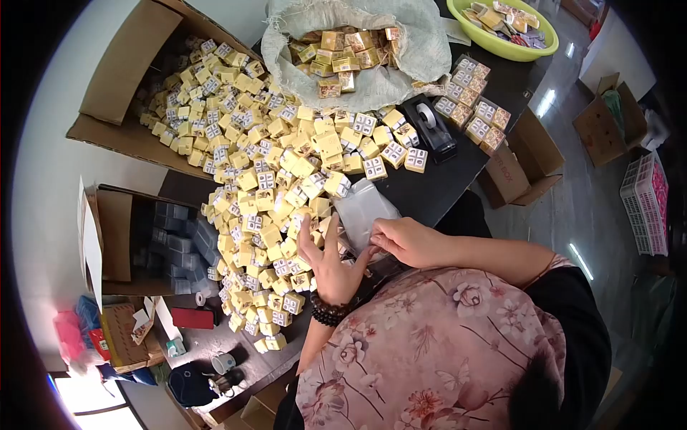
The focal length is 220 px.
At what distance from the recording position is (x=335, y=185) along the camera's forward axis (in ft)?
1.474

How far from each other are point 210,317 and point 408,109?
0.885m

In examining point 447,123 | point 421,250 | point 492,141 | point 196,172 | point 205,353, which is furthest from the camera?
point 205,353

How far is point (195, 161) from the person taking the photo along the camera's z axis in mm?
520

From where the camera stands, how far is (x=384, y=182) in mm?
491

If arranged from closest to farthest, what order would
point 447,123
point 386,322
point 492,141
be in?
point 386,322, point 492,141, point 447,123

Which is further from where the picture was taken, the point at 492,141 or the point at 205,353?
the point at 205,353

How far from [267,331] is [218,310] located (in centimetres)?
29.4

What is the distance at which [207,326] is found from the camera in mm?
618

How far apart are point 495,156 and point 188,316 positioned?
4.388 feet

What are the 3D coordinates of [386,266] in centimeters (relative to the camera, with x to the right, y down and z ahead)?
(8.3, 10.5, 47.8)

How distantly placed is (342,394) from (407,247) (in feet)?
0.696

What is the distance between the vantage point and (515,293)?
0.638 feet

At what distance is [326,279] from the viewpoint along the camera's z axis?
13.25 inches

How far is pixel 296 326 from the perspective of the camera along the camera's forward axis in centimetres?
55.0

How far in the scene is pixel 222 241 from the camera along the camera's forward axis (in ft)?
1.785

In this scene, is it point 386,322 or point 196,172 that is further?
point 196,172

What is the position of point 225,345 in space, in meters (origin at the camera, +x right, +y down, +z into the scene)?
(-0.474, 0.483, 0.644)

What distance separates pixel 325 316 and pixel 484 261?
0.265 metres

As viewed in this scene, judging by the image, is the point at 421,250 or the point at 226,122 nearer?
the point at 421,250

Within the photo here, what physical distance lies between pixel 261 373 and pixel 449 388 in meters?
0.690

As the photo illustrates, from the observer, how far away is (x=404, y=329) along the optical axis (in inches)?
9.26

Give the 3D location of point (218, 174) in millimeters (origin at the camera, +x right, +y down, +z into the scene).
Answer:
(-385, -134, 557)
